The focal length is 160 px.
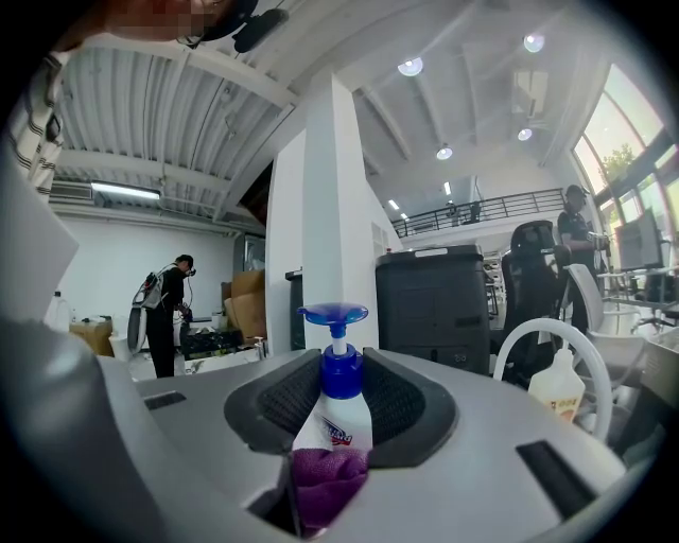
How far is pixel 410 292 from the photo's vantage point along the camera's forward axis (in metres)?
0.669

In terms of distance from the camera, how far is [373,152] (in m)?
4.723

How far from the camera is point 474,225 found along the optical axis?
4028 mm

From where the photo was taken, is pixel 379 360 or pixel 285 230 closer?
pixel 379 360

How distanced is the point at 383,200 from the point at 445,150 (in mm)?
2876

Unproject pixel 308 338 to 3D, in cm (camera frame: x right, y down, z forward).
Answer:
(-13.1, 27.5, 61.2)

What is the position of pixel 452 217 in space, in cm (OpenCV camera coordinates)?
(377.3, -178.2, 464.1)

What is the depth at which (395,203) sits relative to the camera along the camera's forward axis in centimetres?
589.7

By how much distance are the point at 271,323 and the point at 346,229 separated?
111.2 centimetres

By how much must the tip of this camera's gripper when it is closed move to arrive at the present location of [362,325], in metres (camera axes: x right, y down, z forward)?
(0.088, 0.151, 0.474)

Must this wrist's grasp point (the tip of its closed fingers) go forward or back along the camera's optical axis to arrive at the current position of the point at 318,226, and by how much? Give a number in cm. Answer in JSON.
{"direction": "forward", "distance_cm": 49.1}

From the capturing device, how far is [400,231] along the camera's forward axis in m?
5.880

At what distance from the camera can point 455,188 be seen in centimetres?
471.1

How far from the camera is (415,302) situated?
0.653 metres

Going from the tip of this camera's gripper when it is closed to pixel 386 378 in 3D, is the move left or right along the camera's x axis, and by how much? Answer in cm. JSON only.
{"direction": "right", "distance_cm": 3.3}

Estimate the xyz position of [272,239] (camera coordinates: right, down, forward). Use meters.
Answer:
(-0.615, -0.283, 1.364)

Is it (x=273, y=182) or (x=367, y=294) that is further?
(x=273, y=182)

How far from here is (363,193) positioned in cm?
71.5

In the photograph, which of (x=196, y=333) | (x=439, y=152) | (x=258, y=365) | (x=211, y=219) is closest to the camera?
(x=258, y=365)

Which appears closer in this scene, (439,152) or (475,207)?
(439,152)

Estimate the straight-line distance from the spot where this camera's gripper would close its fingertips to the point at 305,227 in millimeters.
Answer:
607

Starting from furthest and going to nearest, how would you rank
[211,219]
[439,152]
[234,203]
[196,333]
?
[439,152] > [211,219] > [234,203] > [196,333]

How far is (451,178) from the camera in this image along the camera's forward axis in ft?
14.730

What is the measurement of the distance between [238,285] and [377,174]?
6.226 meters

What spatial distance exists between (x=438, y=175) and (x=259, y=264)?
6188 millimetres

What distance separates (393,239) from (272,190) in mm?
2742

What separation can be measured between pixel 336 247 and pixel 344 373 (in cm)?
46.6
